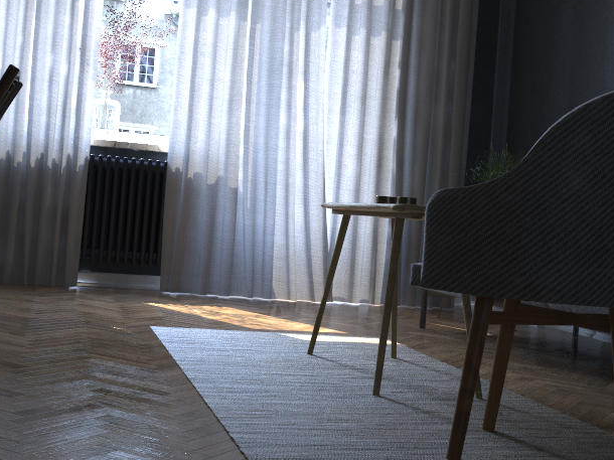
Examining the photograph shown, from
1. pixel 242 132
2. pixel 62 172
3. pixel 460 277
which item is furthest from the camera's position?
pixel 242 132

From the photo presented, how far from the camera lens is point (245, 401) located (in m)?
2.32

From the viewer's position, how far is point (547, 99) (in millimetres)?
5121

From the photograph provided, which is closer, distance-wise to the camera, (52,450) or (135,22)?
(52,450)

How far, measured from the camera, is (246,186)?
16.6 feet

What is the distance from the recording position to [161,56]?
5.35m

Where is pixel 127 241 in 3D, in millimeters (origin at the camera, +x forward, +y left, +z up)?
(4969, 1007, -62)

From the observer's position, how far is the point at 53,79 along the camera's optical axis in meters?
4.76

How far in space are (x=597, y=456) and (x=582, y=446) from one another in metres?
0.08

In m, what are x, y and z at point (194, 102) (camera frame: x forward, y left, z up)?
(4.98, 0.63, 0.72)

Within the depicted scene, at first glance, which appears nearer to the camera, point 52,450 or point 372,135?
point 52,450

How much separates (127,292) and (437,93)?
2196 millimetres

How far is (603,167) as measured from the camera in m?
1.80

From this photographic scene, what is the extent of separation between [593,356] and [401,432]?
6.43 ft

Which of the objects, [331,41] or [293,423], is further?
[331,41]

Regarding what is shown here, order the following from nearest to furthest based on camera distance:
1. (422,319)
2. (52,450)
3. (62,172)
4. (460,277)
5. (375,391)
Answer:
(52,450) < (460,277) < (375,391) < (422,319) < (62,172)

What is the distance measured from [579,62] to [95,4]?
104 inches

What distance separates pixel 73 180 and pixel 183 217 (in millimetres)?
637

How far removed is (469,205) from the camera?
6.15 ft

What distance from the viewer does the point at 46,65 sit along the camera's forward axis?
4.80m

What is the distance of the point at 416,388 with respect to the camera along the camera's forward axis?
107 inches

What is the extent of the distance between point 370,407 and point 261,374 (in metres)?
0.45

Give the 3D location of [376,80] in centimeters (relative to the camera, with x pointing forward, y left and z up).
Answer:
(530, -42, 89)
